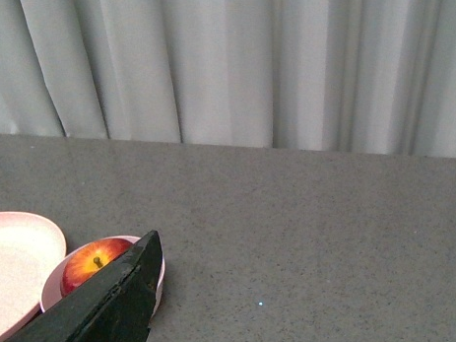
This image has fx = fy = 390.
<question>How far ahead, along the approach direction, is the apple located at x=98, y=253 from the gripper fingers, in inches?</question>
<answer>8 in.</answer>
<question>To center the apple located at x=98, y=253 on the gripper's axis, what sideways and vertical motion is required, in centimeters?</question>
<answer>19 cm left, 22 cm down.</answer>
